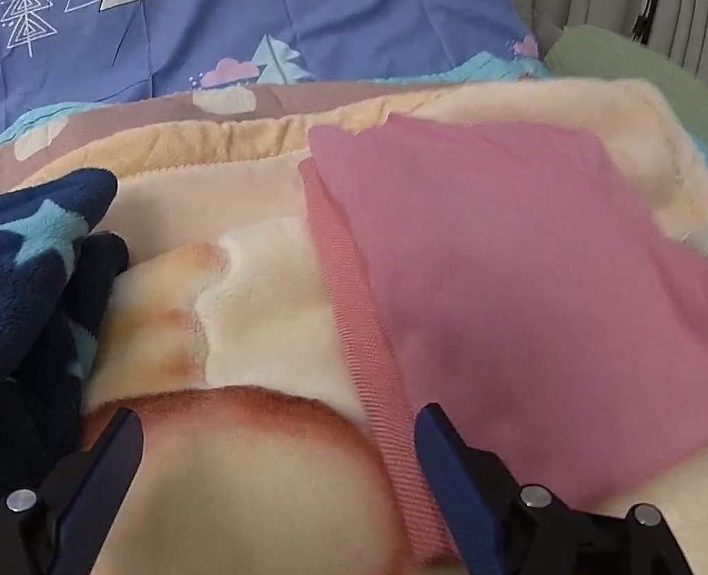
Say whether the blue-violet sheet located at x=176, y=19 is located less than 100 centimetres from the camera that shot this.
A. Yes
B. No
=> A
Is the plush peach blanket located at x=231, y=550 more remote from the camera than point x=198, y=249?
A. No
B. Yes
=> A
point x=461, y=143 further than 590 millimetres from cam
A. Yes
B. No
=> B
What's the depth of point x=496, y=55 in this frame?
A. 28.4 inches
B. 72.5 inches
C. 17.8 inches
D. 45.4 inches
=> A
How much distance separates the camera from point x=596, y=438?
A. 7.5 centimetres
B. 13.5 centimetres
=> B
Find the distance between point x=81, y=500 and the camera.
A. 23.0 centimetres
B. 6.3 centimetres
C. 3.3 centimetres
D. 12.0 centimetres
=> B
